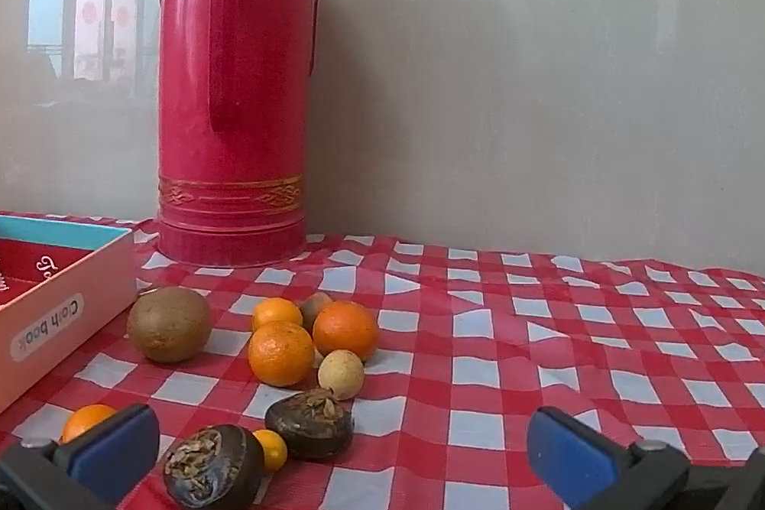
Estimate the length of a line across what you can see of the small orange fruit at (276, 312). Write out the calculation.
True span ≈ 3.1 cm
Opposite edges: (252, 316), (299, 310)
Span in pixels = √((299 − 252)² + (316 − 310)²) = 47 px
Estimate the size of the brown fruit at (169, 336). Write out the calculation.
True span ≈ 4.7 cm
Opposite edges: (169, 287), (169, 363)
Span in pixels = 363 − 287 = 76 px
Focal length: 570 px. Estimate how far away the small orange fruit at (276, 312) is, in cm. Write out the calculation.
Depth = focal length × true span ÷ span in pixels = 570 × 3.1 ÷ 47 = 37.6 cm
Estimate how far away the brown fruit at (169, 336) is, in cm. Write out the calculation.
Depth = focal length × true span ÷ span in pixels = 570 × 4.7 ÷ 76 = 35.2 cm
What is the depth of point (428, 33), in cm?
55.8
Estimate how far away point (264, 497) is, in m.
0.236
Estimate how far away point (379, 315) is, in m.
0.427
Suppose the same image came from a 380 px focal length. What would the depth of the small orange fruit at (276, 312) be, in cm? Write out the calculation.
Depth = focal length × true span ÷ span in pixels = 380 × 3.1 ÷ 47 = 25.1 cm
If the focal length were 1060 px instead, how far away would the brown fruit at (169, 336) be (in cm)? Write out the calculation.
Depth = focal length × true span ÷ span in pixels = 1060 × 4.7 ÷ 76 = 65.6 cm
